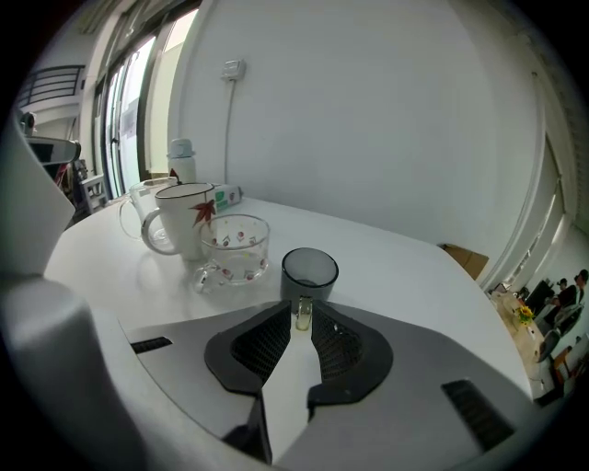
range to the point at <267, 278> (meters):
0.173
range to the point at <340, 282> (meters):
0.182
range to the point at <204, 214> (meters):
0.147
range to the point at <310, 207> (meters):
0.519
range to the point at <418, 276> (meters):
0.208
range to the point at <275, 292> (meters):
0.155
